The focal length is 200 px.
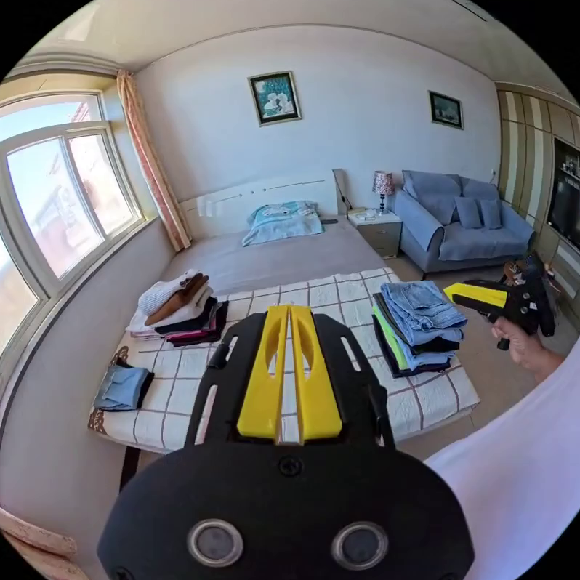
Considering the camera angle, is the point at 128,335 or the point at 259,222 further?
the point at 259,222

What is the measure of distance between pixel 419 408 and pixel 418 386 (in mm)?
119

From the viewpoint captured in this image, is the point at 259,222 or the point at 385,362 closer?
the point at 385,362

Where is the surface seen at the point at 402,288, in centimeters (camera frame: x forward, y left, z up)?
(100.8, -60.3, 2.0)

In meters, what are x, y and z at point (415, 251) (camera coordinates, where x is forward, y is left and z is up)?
(2.410, -1.656, 0.542)

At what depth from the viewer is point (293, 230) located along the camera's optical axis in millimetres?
2408

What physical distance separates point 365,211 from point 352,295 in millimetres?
1923

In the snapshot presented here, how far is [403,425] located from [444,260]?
2.254 metres

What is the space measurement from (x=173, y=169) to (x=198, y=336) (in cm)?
244.5

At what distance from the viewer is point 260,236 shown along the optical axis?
8.004 ft

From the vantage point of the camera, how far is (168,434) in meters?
0.821

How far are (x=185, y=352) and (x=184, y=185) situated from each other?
7.790ft

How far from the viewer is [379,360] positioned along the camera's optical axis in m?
1.010

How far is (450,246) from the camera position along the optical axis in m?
2.078

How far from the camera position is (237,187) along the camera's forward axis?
257.3 centimetres

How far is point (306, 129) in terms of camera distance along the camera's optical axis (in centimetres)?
219.3

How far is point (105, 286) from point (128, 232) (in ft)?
3.101

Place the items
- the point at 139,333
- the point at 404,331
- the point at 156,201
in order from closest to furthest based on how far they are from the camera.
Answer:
the point at 404,331 → the point at 139,333 → the point at 156,201

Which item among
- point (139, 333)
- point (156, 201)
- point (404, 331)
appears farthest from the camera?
point (156, 201)

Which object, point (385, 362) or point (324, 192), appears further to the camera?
point (324, 192)

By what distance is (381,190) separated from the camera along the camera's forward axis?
249.9 cm

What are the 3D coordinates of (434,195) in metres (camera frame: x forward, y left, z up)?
(2.376, -2.076, 1.399)

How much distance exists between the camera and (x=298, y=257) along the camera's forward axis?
2002mm
